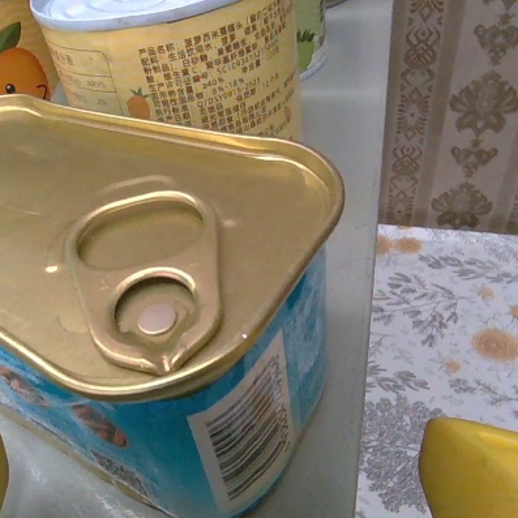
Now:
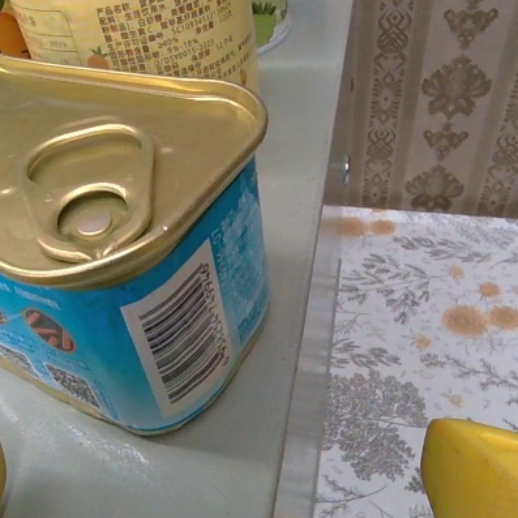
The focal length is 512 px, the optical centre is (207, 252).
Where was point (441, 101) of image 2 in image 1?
[470, 117]
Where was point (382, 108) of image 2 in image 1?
[409, 125]
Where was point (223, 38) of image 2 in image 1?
[270, 76]
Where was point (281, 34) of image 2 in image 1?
[318, 61]
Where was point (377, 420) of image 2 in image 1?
[405, 448]
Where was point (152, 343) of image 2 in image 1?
[216, 447]
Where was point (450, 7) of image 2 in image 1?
[481, 22]
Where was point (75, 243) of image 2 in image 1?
[137, 345]
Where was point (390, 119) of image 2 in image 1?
[417, 135]
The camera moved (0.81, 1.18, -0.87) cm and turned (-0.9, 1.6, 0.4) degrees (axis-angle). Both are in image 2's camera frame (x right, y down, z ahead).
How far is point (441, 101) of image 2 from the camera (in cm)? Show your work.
In image 1: (470, 117)
Lens distortion: small
Corrected for the turn = (470, 117) rotated by (0.9, -1.6, -0.4) degrees = (452, 109)
Shift in x = 452 − 441 = 11 px
Pixels from centre = 452 − 207 = 245 px
Depth = (focal length × move right − pixels from centre × move ahead) ÷ shift = (512 × 0.81 − 245 × (-0.87)) ÷ 11 = (414.72 − (-213.15)) ÷ 11 = 627.87 ÷ 11 = 57.1 cm
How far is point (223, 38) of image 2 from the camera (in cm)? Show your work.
In image 1: (270, 76)
Lens distortion: small
Corrected for the turn = (270, 76) rotated by (0.9, -1.6, -0.4) degrees = (255, 67)
Shift in x = 255 − 223 = 32 px
Pixels from centre = 255 − 207 = 48 px
Depth = (focal length × move right − pixels from centre × move ahead) ÷ shift = (512 × 0.81 − 48 × (-0.87)) ÷ 32 = (414.72 − (-41.76)) ÷ 32 = 456.48 ÷ 32 = 14.3 cm
